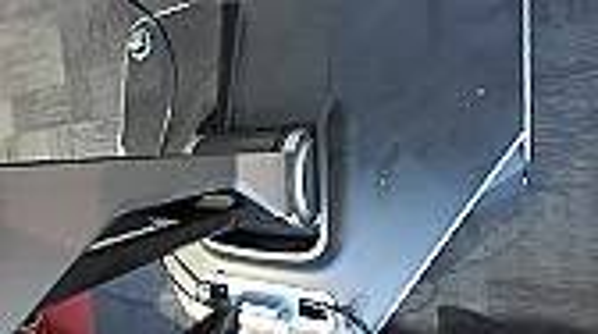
The distance from the camera to pixel [482, 271] is six hundred seventy-three millimetres.
Seen from the camera, pixel [354, 193] lies at a depth of four hundred sixty-four millimetres.
Pixel [19, 158] sits one thousand two hundred fifty-eight millimetres from the camera.
